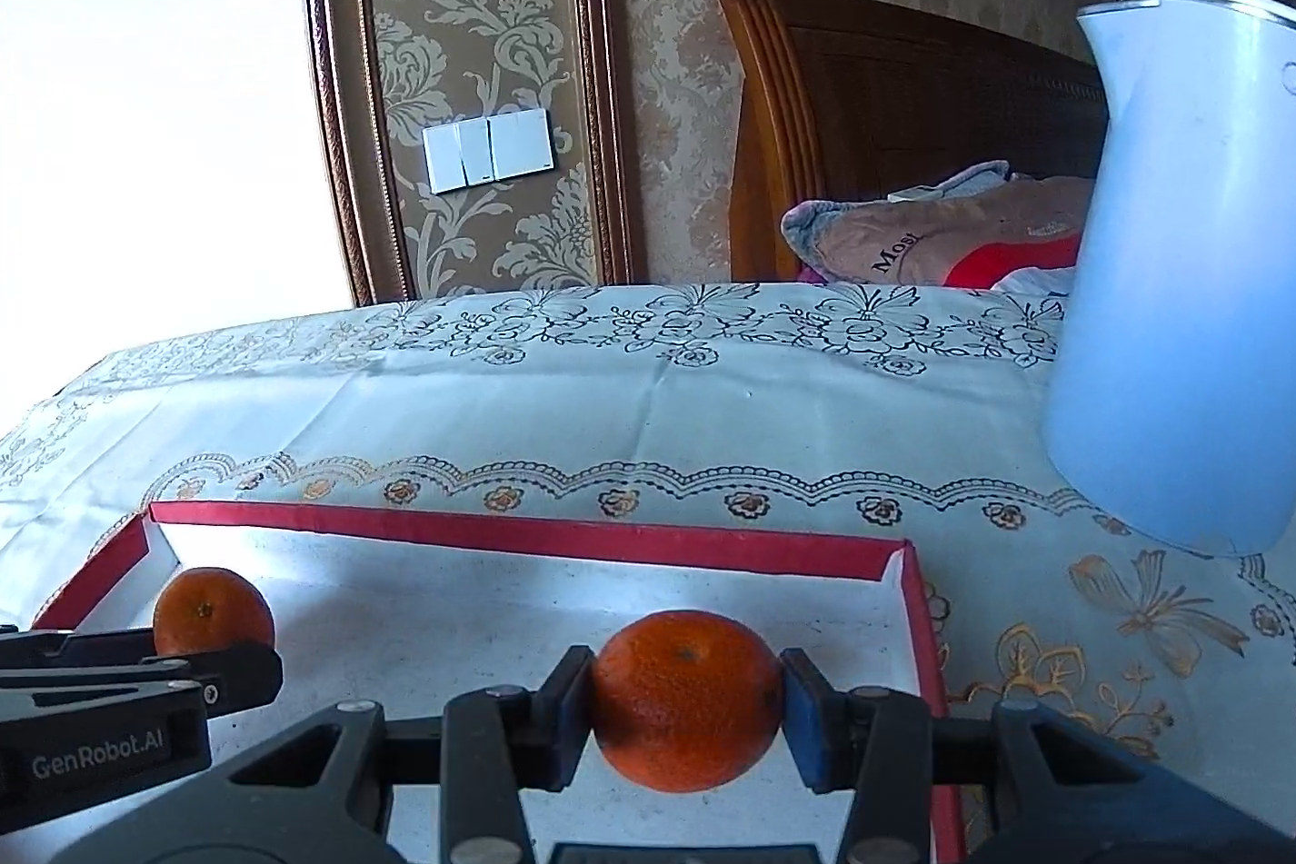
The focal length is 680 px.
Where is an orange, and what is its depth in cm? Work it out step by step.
Pixel: (687, 685)
Edges: (594, 700), (781, 700)
Span in pixels = 781 − 594 = 187 px
True span ≈ 3.4 cm
Depth = focal length × true span ÷ span in pixels = 680 × 3.4 ÷ 187 = 12.4 cm
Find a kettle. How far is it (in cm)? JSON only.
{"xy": [1212, 341], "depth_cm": 19.8}
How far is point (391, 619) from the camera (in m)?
0.222
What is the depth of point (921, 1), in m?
1.148
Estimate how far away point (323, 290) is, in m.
0.755
